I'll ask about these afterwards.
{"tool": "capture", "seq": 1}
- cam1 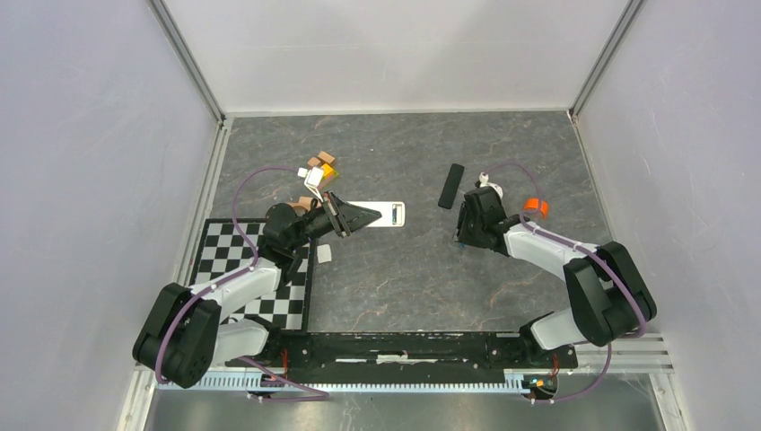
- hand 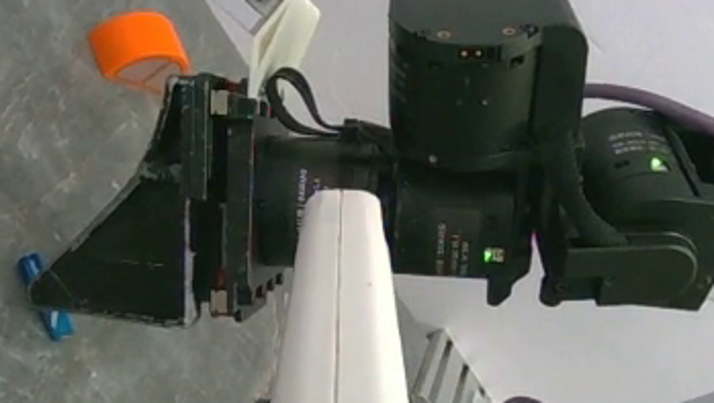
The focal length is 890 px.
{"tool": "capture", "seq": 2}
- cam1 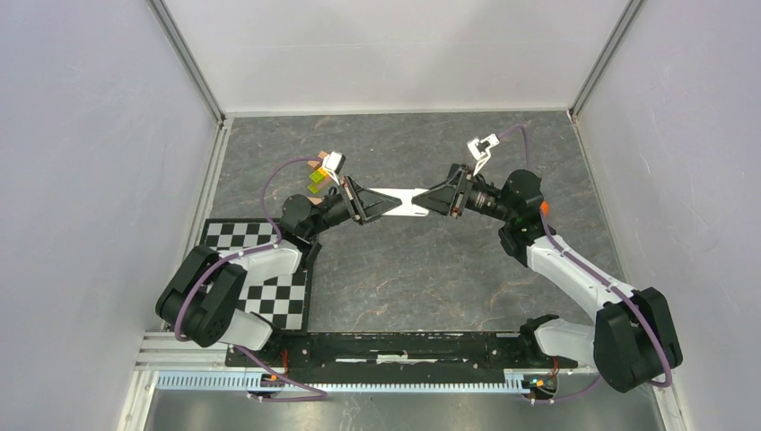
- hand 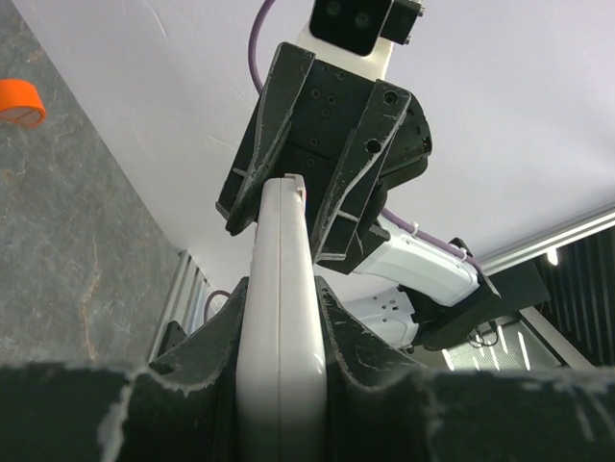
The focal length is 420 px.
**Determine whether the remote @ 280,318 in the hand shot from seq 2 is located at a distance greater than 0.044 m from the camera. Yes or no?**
Yes.

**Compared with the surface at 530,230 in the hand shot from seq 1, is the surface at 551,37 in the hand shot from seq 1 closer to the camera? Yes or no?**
Yes.

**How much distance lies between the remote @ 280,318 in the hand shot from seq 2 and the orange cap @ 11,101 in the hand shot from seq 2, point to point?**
Looks like 0.489 m.

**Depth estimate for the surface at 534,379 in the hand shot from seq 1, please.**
0.841 m or so.

